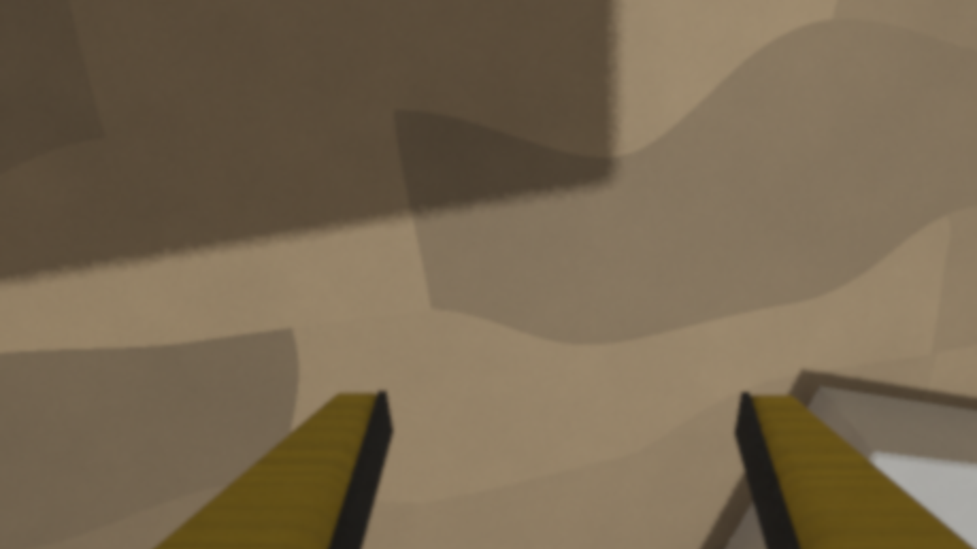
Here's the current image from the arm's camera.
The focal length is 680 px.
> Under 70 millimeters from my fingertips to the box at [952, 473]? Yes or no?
No.
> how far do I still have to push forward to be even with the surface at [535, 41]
5 centimeters.
